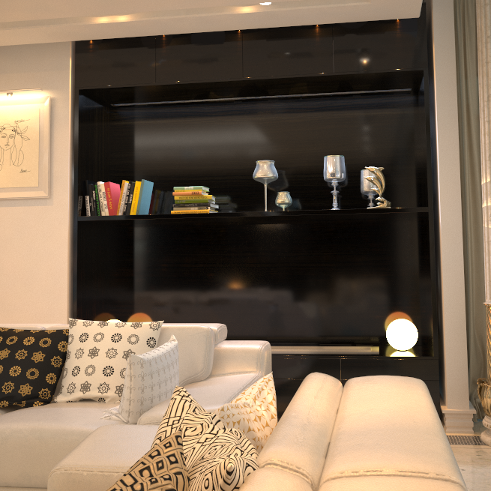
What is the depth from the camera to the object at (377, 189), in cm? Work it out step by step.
Edges: (369, 166), (377, 207)
Actual size across the view ≈ 28.5 cm
Apparent size = √((377 − 369)² + (207 − 166)²) = 42 px
Focal length ≈ 660 px
Distance = focal length × actual size / apparent size = 660 × 28.5 / 42 = 447.9 cm
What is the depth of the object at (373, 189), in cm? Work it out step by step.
Edges: (371, 166), (371, 207)
Actual size across the view ≈ 29.2 cm
Apparent size = 207 − 166 = 41 px
Distance = focal length × actual size / apparent size = 660 × 29.2 / 41 = 470.0 cm
